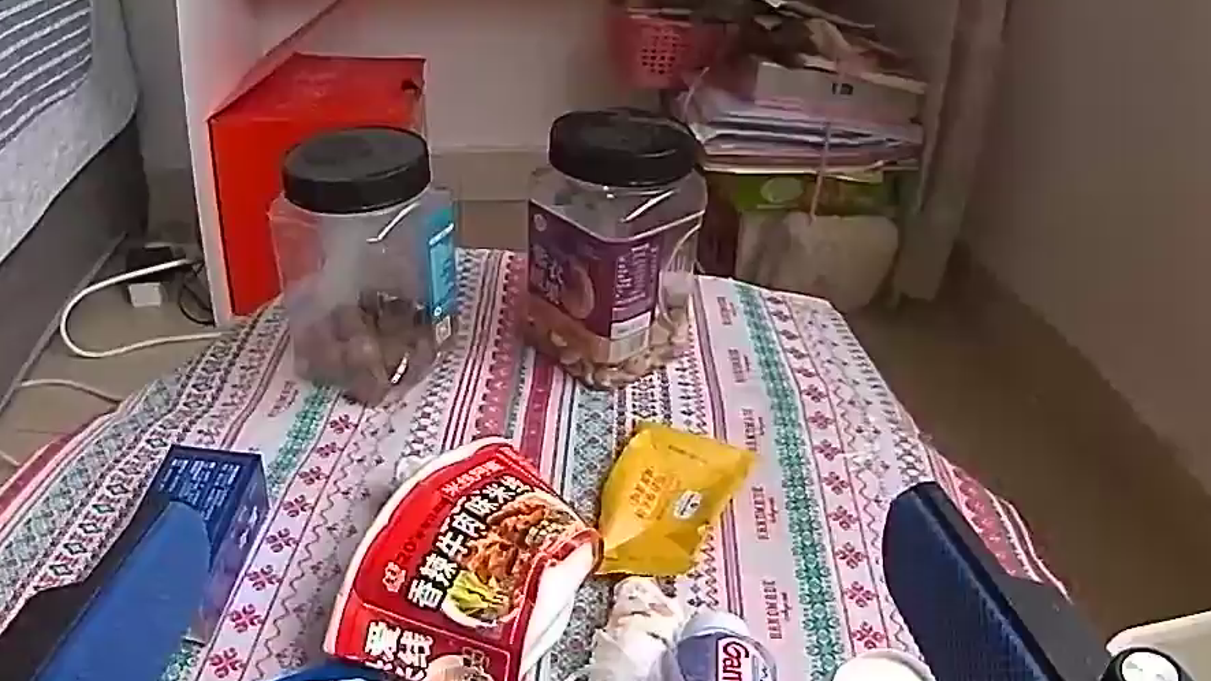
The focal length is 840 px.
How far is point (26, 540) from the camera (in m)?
0.402
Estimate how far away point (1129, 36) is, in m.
0.811
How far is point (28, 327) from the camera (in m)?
0.906
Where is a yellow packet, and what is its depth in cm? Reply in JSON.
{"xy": [673, 482], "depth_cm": 47.7}
